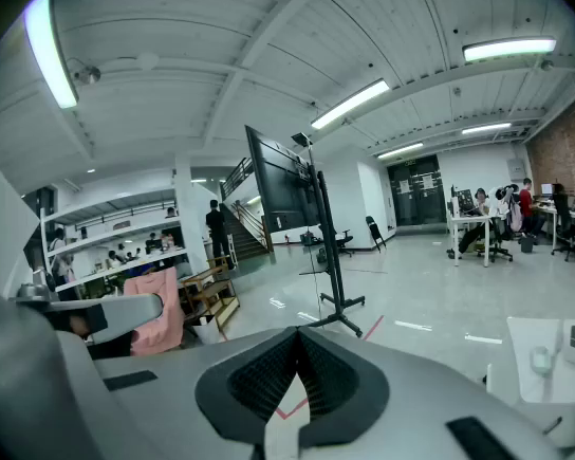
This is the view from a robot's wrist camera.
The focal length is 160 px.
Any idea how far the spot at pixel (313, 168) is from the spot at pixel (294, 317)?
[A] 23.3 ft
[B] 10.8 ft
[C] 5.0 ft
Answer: [C]
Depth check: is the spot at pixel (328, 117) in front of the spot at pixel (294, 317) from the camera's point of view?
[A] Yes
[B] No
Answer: [B]
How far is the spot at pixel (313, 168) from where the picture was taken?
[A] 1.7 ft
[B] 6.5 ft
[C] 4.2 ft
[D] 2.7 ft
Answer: [C]
